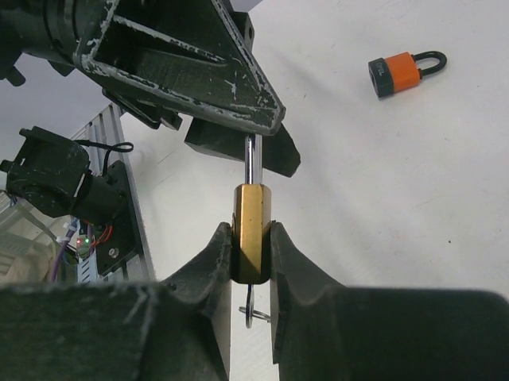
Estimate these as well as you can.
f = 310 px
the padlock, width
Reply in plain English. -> I'd estimate 3.7 centimeters.
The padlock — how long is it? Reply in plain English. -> Around 7.6 centimeters long.
